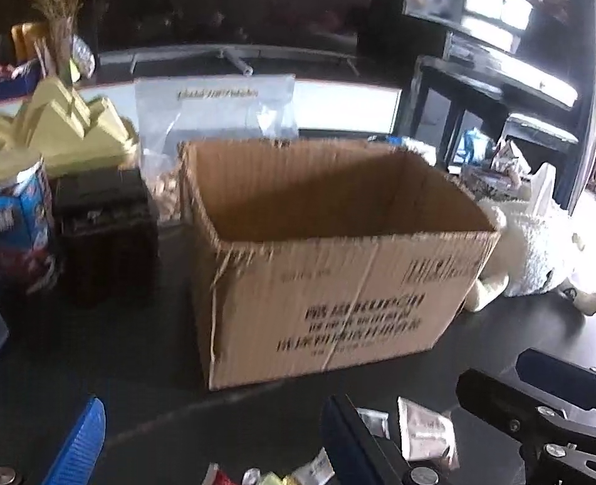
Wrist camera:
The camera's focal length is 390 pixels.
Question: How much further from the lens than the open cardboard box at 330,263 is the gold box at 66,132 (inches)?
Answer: 5.4 inches

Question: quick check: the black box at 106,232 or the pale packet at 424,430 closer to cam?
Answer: The pale packet

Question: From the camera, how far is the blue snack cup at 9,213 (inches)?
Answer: 10.6 inches

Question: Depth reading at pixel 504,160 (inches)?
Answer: 24.3 inches

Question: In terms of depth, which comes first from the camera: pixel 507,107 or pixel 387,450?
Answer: Pixel 387,450

